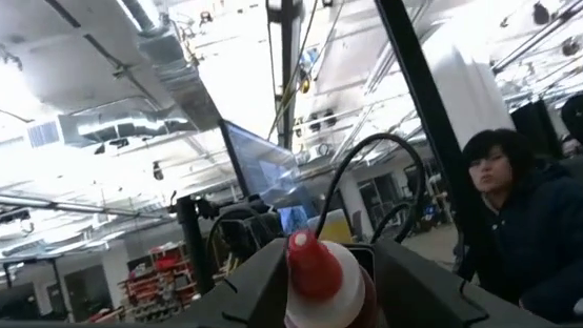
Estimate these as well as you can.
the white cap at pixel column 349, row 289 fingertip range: 1.4cm
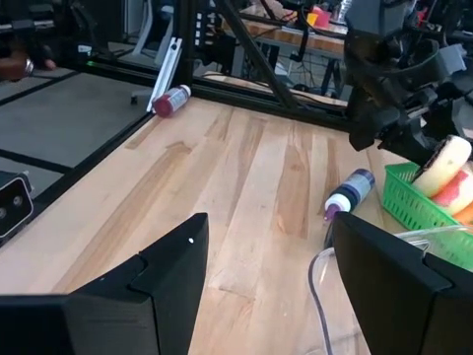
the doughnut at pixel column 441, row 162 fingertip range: 31.9cm
